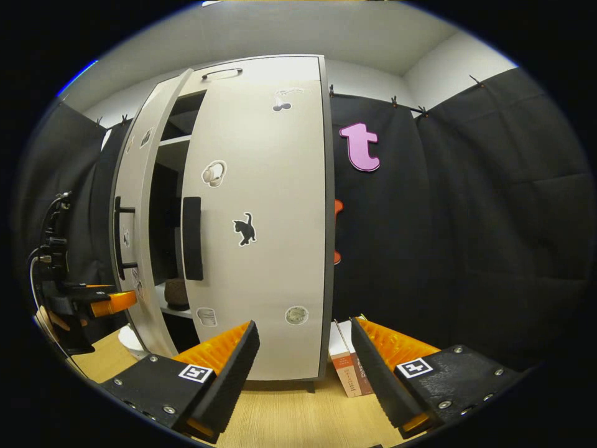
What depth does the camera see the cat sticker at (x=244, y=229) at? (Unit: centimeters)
31.5 cm.
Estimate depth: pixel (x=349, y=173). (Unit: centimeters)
Maybe 85.2 cm.
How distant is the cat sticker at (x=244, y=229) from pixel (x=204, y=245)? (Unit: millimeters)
It's about 77 mm.
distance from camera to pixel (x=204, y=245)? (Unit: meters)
Estimated at 0.304 m.
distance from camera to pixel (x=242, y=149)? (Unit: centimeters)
Somewhere near 32.2 cm.
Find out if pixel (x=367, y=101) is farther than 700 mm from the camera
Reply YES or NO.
YES
